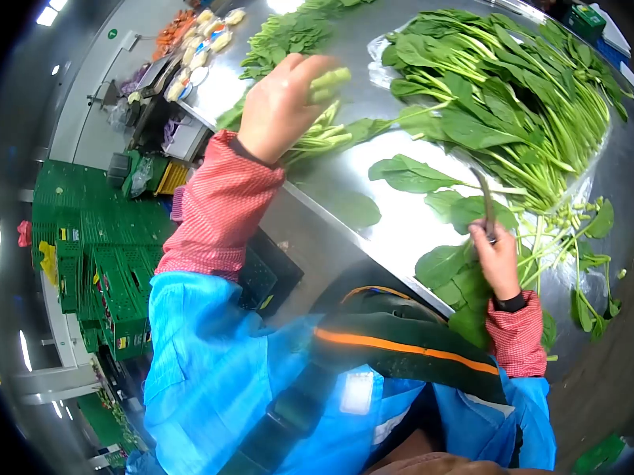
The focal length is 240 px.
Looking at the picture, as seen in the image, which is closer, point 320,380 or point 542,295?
point 320,380

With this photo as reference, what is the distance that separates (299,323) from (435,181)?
0.416 meters

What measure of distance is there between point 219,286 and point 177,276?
0.059m

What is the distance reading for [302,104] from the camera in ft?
0.708

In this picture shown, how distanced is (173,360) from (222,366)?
0.052 metres

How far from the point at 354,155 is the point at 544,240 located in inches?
22.36

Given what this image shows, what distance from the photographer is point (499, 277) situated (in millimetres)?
264

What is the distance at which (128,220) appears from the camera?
4.690 feet

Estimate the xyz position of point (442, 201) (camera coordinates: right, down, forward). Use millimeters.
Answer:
(267, -79, 471)

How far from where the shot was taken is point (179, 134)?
59.92 inches

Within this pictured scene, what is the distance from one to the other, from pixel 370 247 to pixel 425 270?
0.446 feet

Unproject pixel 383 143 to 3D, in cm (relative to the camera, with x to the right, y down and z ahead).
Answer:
(21.4, -31.0, 73.6)

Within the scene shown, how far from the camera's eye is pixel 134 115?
1.133m

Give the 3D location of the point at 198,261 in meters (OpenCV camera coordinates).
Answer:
(-0.141, 0.028, 0.266)

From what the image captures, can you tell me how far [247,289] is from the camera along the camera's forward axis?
1604mm

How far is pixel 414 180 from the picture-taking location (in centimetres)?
50.6

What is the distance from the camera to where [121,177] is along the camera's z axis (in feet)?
4.551

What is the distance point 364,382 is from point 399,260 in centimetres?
37.6

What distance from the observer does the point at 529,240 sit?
0.381 m
